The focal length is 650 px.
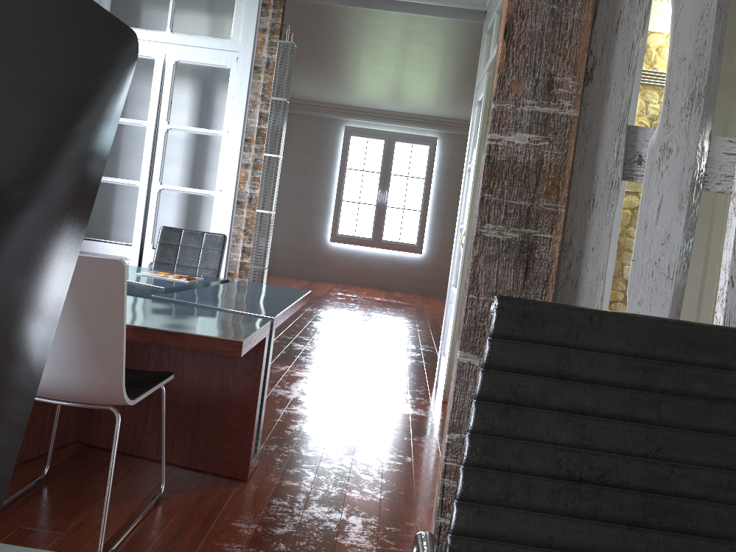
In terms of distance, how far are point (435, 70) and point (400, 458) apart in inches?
219

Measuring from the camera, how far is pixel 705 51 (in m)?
1.34

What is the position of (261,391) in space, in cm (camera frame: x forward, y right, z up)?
(282, -45, -49)

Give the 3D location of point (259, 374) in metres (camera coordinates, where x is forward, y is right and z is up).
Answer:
(2.67, -0.44, -0.40)

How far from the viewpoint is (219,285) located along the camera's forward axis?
3.59m

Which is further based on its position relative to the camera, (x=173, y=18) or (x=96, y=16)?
(x=173, y=18)

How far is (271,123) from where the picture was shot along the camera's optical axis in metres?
4.52

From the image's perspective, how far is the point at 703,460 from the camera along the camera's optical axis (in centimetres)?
104

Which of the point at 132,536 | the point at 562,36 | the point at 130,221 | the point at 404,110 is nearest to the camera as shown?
the point at 562,36

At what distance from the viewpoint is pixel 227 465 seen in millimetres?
2721

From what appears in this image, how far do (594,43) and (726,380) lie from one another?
727mm

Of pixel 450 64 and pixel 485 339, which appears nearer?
pixel 485 339

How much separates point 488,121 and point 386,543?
63.6 inches

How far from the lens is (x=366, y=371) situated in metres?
4.95

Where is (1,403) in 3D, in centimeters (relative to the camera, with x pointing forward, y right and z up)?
(36, -20, -7)

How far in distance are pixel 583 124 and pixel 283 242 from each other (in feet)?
32.9

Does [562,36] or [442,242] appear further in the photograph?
[442,242]

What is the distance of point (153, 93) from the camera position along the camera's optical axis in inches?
180

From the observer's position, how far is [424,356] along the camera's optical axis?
5.82 metres

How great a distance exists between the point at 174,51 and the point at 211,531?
345cm

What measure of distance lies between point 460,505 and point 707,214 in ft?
10.6

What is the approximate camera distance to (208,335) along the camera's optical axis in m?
2.24

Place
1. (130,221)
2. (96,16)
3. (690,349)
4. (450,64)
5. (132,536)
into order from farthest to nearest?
(450,64), (130,221), (132,536), (690,349), (96,16)
